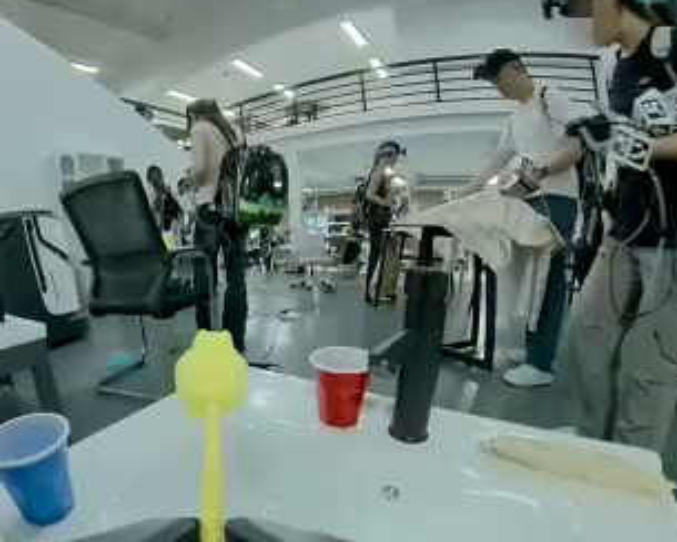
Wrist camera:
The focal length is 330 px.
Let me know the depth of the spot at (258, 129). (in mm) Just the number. 6032
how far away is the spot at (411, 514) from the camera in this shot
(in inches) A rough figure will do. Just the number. 10
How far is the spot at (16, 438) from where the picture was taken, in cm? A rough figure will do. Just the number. 16
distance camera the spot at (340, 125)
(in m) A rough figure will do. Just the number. 5.70
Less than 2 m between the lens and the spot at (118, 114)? no
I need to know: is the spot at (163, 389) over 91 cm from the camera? yes
